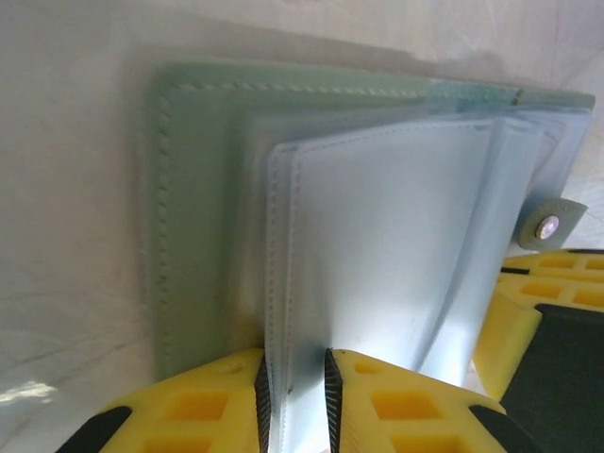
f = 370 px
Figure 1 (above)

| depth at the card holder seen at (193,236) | 6.8 centimetres. |
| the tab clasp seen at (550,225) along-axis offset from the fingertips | 5.5 centimetres. |
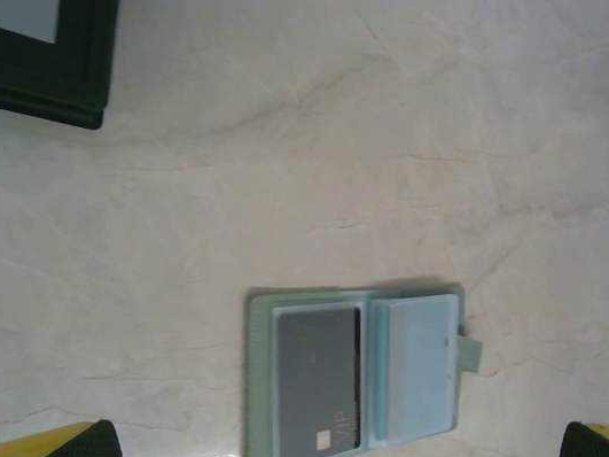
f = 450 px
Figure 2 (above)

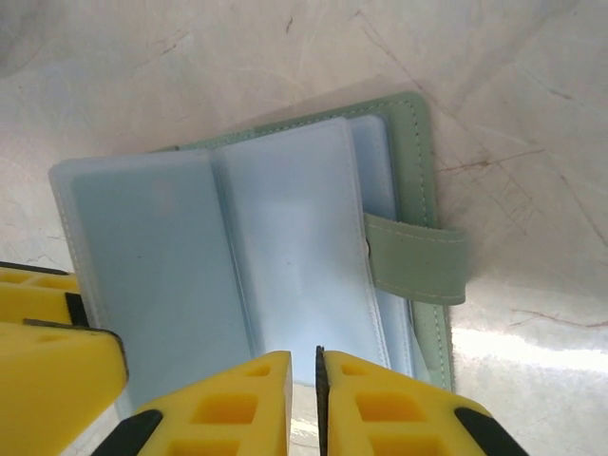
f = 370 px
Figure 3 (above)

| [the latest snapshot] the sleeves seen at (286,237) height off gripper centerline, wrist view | 1.3 centimetres up. |
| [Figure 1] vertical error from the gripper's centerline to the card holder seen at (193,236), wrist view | 4.1 centimetres up. |
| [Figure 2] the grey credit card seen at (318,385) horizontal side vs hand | Left. |
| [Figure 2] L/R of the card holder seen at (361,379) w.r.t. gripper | Right. |
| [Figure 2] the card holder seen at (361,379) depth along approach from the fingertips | 15.0 centimetres. |
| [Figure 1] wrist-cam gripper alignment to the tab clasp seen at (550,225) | 9.4 centimetres to the right / 1.3 centimetres up. |
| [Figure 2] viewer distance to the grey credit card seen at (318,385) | 25.7 centimetres. |
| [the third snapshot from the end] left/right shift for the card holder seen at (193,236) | 2.0 centimetres to the left. |
